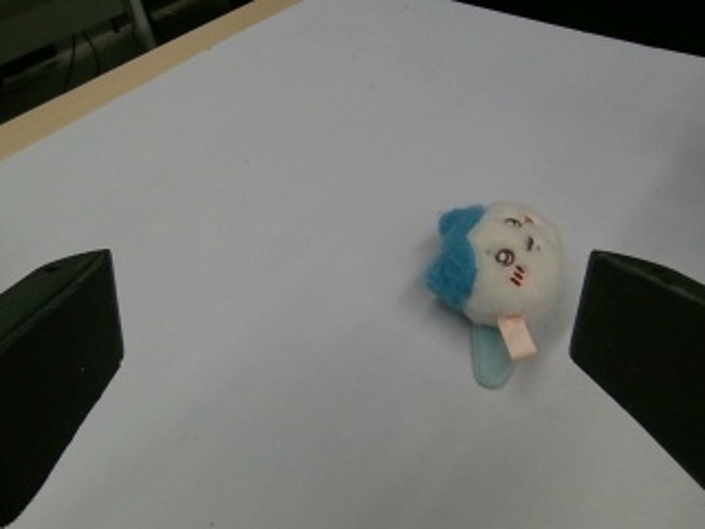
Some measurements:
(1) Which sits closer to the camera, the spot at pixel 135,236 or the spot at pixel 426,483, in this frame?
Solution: spot at pixel 426,483
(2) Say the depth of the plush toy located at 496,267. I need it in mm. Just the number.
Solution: 204
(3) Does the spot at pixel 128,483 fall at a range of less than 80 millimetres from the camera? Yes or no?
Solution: No.
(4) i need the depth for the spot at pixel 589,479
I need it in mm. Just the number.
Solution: 179
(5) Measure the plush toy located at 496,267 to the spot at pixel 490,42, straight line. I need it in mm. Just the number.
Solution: 271
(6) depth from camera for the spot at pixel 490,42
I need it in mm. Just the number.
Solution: 398
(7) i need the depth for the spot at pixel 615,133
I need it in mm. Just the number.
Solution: 314
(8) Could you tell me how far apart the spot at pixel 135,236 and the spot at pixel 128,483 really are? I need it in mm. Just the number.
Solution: 137
